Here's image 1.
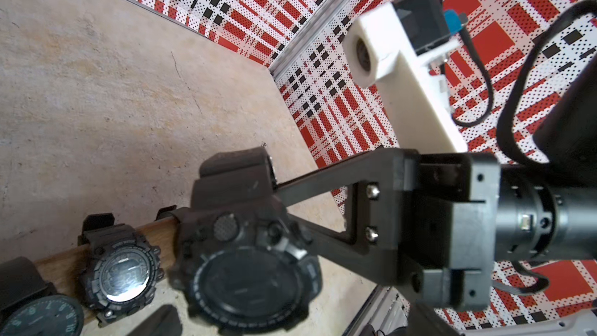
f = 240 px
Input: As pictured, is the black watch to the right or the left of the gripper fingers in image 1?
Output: left
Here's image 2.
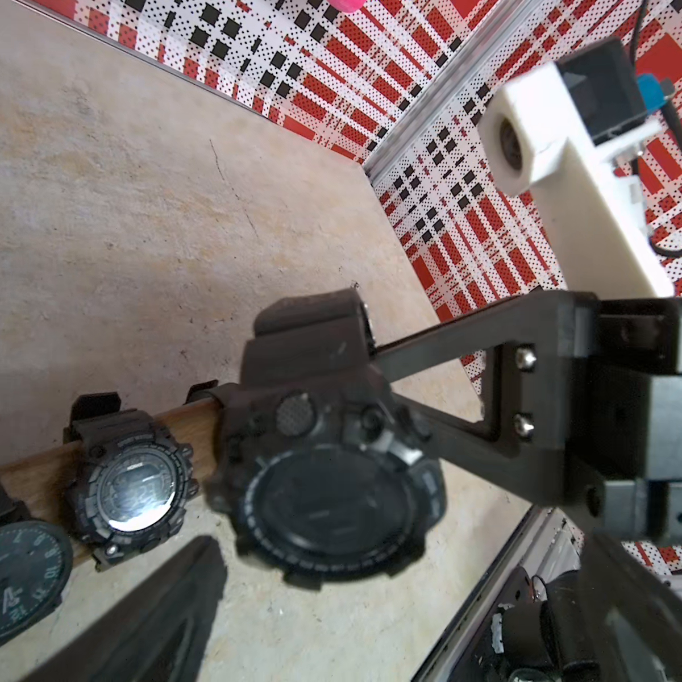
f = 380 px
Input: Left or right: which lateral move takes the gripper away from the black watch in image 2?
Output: right
